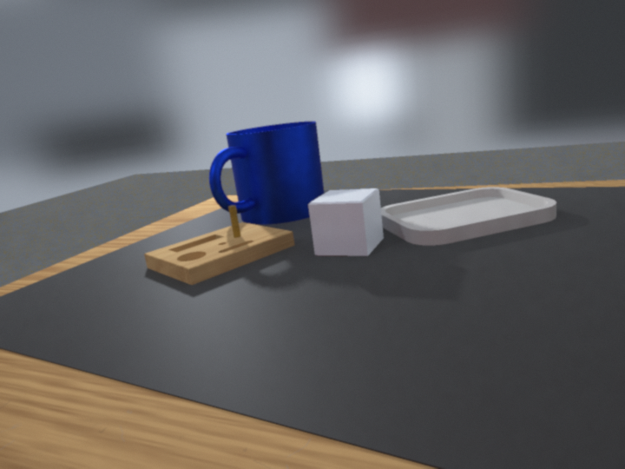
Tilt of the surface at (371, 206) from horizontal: 90°
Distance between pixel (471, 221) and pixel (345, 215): 89 millimeters
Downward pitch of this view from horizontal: 16°
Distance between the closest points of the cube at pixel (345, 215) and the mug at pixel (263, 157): 77 millimeters
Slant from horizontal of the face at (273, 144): 90°
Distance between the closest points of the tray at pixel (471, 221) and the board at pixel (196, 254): 71 millimeters
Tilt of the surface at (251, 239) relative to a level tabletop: 4°
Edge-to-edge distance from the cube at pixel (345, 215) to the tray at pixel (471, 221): 12 millimeters
